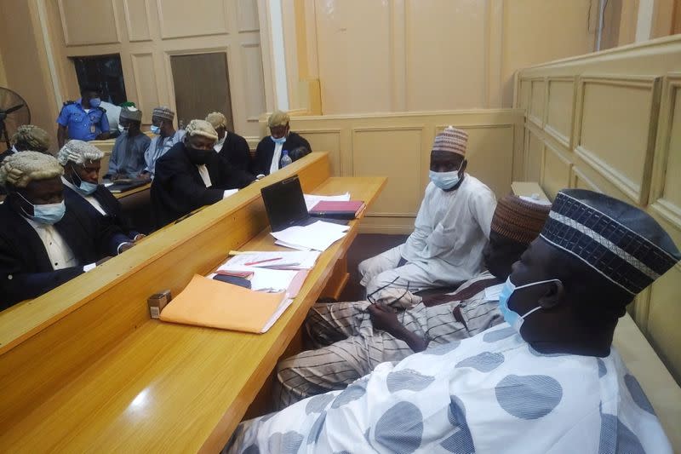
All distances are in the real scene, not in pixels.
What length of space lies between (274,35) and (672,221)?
5440 millimetres

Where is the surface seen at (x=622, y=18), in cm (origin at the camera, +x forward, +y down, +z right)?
(355, -156, 212)

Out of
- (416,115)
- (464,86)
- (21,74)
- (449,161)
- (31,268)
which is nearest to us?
(31,268)

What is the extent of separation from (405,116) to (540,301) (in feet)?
11.7

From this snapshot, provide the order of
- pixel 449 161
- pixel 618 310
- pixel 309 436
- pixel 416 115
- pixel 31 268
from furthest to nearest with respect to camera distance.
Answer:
pixel 416 115, pixel 449 161, pixel 31 268, pixel 309 436, pixel 618 310

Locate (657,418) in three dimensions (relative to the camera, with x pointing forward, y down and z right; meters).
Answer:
(0.87, 0.35, 0.58)

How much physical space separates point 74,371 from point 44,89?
7280 millimetres

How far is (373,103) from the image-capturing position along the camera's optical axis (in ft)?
19.9

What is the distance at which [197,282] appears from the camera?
161 cm

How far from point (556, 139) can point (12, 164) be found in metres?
2.51

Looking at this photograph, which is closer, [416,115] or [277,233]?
[277,233]

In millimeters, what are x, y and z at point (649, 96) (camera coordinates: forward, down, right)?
(1143, -315, 747)

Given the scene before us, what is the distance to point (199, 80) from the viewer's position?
22.2 ft

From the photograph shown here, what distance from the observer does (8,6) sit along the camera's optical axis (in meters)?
6.70

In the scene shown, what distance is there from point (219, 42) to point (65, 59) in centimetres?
251

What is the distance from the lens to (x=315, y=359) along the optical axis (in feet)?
5.26

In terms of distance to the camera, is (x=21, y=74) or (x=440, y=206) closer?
(x=440, y=206)

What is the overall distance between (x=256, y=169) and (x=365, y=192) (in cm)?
175

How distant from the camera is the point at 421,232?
271cm

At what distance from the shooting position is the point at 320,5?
586 centimetres

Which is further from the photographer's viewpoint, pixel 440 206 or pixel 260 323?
pixel 440 206

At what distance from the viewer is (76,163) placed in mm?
2611

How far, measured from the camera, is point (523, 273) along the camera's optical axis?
40.1 inches
